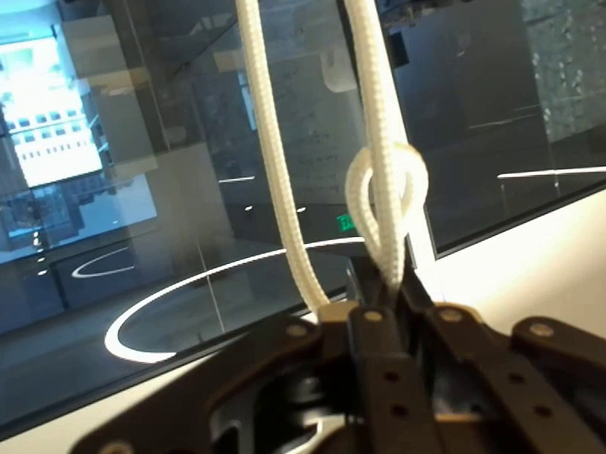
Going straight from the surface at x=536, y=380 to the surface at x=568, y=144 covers 372 cm.
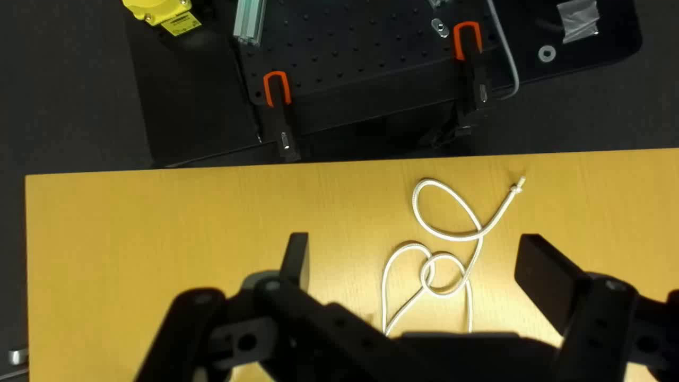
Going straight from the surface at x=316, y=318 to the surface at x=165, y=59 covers 51 cm.
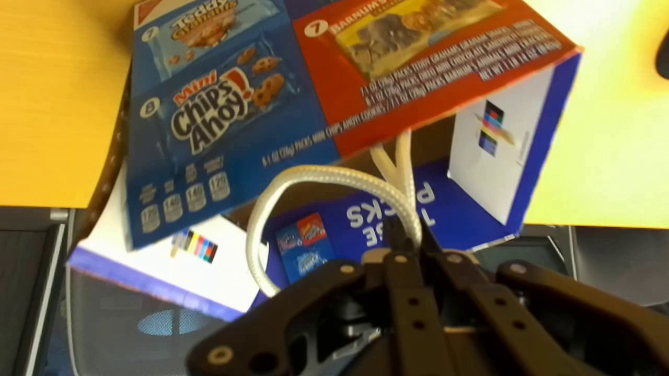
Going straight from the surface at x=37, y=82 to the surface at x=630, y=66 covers 74 cm.
